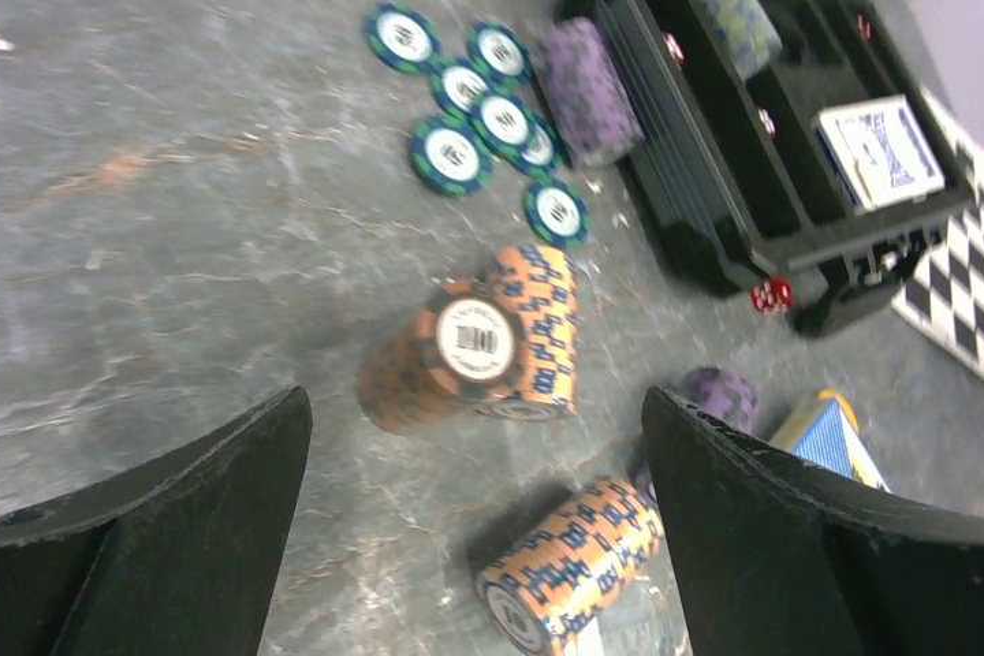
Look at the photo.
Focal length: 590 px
**Question:** Please say distance from gripper finger tip until the orange chip roll @ x=556, y=580. [centimeters] Format: JSON
**Answer:** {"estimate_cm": 9.6}

**Question:** Along the direction of approach, how far does the red die @ x=774, y=299 lie ahead of the tips? [centimeters] Format: JSON
**Answer:** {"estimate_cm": 16.6}

**Question:** Is the red die @ x=774, y=299 to the gripper's left or to its right? Format: JSON
**Answer:** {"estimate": "right"}

